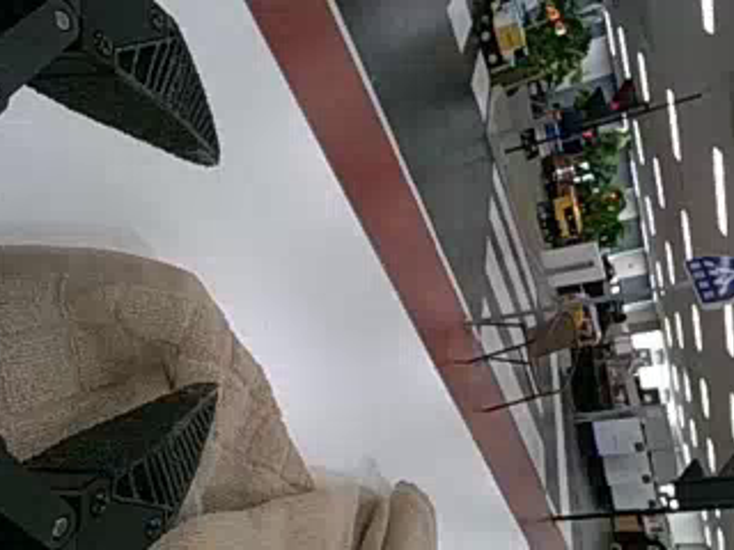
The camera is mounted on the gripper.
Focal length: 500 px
Give me the range from the camera to the towel located at [104, 333].
A) 0.4 meters
B) 0.2 meters
-> B
How long would a straight line from the towel located at [104, 333] to the spot at pixel [453, 303] be?
A) 6.9 meters
B) 3.4 meters
-> B
Compared with the spot at pixel [551, 209], is the spot at pixel [453, 244] closer to the camera?
A) No
B) Yes
-> B
Is it the spot at pixel [24, 202] or the spot at pixel [693, 58] that's farther from the camera?
A) the spot at pixel [24, 202]
B) the spot at pixel [693, 58]
-> B
Kindly provide the distance between the spot at pixel [453, 244] and the spot at pixel [551, 209].
A) 5.9 meters
B) 3.8 meters
-> A
closer to camera: the spot at pixel [698, 30] or the spot at pixel [524, 441]?
A) the spot at pixel [524, 441]
B) the spot at pixel [698, 30]
-> A
Camera distance of the spot at pixel [453, 303]?
A) 3.5 meters
B) 5.8 meters
-> A
